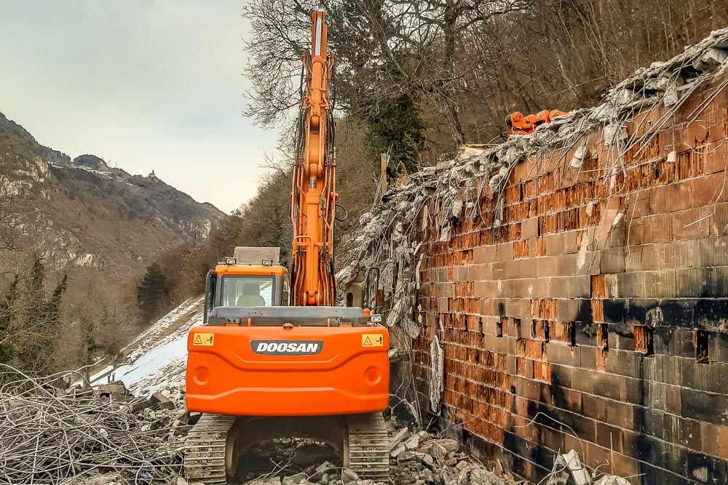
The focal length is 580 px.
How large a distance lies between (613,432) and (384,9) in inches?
645

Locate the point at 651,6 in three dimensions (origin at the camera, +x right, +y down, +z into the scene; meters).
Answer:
(4.21, -3.47, 8.55)

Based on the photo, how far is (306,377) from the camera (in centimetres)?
529

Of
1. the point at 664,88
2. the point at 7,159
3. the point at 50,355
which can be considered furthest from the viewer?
the point at 7,159

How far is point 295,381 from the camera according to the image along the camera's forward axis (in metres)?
5.27

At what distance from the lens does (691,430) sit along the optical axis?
326 centimetres

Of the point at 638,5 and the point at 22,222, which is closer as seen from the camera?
the point at 638,5

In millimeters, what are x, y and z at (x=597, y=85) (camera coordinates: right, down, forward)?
(3864, -2604, 9656)

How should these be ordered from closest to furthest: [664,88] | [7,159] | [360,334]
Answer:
[664,88], [360,334], [7,159]

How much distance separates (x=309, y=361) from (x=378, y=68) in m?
13.6

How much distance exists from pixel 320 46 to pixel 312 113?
1.08 meters

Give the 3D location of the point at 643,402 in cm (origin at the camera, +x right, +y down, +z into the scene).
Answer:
(175, 100, 365)

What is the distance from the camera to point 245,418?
19.9 feet

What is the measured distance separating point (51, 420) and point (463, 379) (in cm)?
446

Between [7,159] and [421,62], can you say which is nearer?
[421,62]

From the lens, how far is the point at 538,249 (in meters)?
5.00

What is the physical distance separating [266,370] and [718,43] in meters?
4.15

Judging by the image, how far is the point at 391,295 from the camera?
354 inches

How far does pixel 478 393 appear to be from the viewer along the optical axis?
6055mm

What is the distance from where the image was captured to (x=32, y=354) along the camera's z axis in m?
18.4

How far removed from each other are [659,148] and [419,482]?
12.1ft

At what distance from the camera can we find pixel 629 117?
393cm

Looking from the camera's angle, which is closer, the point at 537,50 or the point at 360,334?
the point at 360,334
